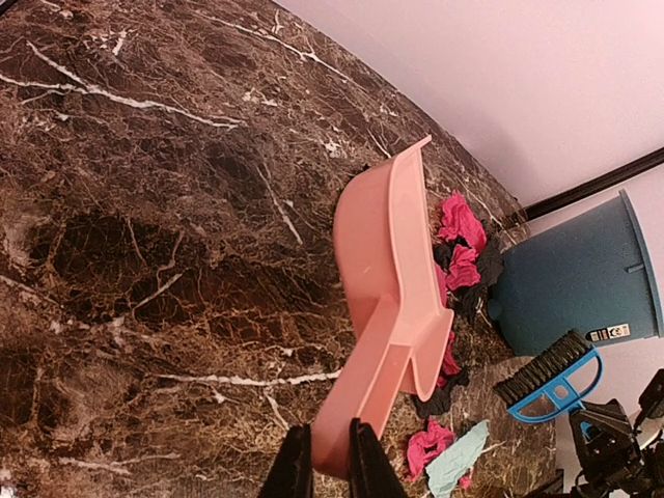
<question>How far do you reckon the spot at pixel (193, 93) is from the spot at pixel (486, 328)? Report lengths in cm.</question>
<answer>51.4 cm</answer>
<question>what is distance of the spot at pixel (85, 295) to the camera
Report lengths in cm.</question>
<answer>19.8 cm</answer>
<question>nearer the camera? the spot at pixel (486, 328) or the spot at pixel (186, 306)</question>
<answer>the spot at pixel (186, 306)</answer>
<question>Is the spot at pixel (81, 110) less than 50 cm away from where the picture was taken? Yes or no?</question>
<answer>yes</answer>
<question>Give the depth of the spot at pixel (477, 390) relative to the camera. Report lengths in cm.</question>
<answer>44.9 cm</answer>
